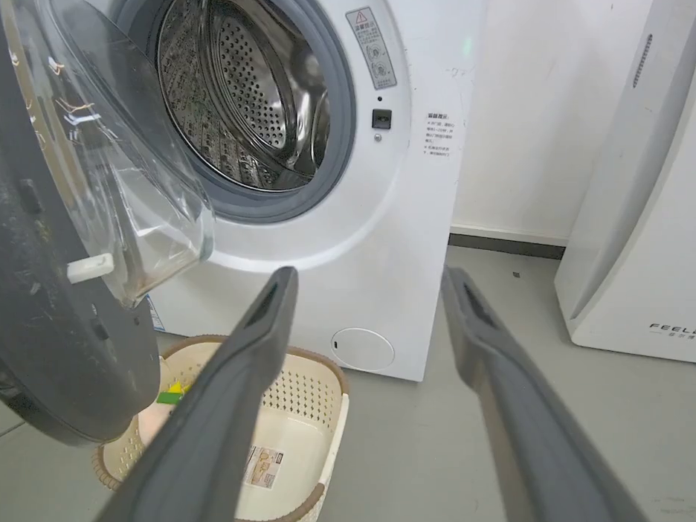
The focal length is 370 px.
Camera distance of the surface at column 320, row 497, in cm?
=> 40.0 cm.
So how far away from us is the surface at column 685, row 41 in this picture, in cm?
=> 43.4 cm.
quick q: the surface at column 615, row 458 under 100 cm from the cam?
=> Yes.
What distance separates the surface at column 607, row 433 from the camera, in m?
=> 0.599 m.
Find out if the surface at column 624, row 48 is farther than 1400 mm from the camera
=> No.
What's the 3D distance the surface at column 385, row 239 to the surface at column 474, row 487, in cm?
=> 40.5 cm.
